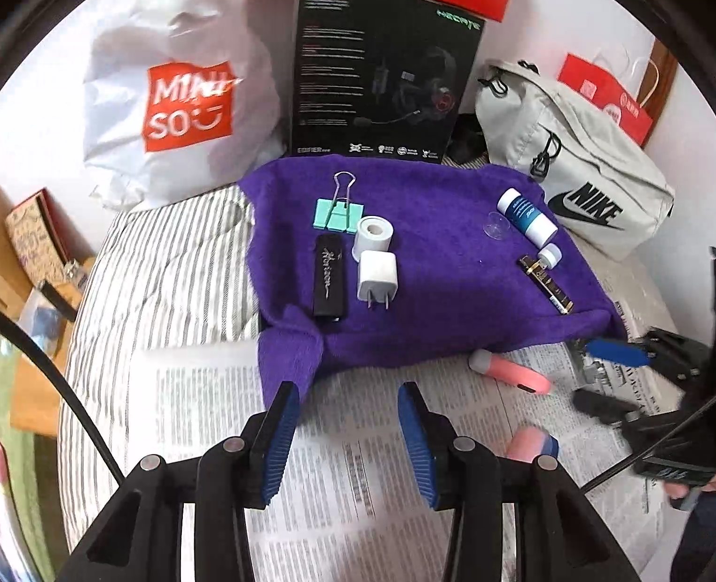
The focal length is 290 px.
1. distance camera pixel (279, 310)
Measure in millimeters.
Around 172 millimetres.
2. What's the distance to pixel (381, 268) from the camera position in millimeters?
Around 206 millimetres.
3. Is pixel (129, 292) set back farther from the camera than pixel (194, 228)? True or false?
False.
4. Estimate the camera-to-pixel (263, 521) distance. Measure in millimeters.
Around 121 millimetres.
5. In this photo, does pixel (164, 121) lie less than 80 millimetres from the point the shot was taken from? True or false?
False.
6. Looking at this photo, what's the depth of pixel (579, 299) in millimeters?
Around 250 millimetres.
